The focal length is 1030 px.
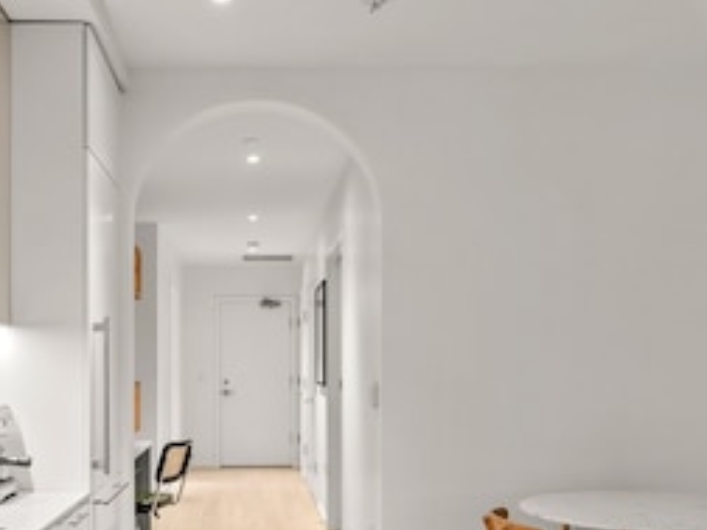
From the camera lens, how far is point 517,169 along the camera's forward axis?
16.6 feet

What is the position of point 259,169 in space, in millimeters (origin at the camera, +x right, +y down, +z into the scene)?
(-662, -653, 7104)

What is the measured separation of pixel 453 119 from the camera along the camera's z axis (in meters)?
5.04

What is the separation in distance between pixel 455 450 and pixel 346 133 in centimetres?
160

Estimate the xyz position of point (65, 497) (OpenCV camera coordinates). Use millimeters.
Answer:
(-1020, 825, 3509)

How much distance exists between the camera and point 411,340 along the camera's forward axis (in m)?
4.94

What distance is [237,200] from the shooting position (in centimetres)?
835

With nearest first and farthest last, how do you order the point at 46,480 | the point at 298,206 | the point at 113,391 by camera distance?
1. the point at 46,480
2. the point at 113,391
3. the point at 298,206

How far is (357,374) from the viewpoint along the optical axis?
20.1 ft

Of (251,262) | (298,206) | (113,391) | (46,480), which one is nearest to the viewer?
(46,480)

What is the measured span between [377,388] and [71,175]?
186 centimetres

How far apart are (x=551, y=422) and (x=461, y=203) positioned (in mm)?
1126

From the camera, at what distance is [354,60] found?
487 cm

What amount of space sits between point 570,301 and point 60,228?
96.7 inches

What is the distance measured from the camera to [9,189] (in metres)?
3.91

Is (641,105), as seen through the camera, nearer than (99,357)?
No

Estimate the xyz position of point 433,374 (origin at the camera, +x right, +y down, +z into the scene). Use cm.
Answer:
(37, 53, 493)

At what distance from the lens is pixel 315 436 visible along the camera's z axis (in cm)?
1012

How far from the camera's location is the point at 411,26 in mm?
4433

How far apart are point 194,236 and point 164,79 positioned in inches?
222

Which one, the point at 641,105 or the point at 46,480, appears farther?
the point at 641,105

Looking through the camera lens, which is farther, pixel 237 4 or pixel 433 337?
pixel 433 337

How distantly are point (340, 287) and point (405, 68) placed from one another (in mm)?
2992
